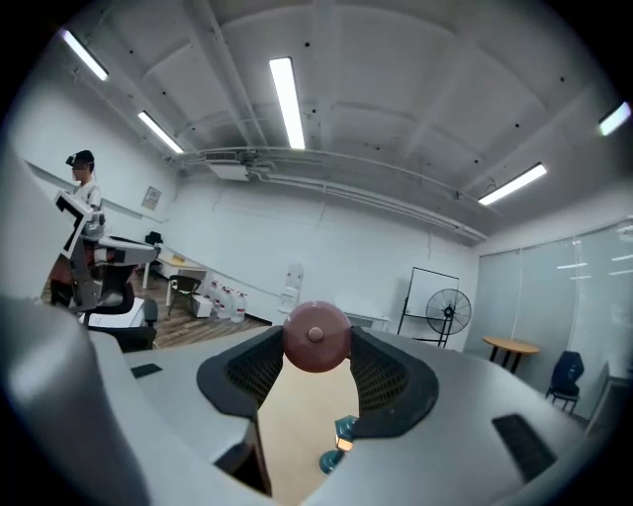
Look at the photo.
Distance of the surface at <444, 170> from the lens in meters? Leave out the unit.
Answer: 2.28
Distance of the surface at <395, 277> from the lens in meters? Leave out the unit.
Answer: 2.78
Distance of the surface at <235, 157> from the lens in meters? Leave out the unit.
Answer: 2.33
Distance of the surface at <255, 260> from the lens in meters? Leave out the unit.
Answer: 2.85
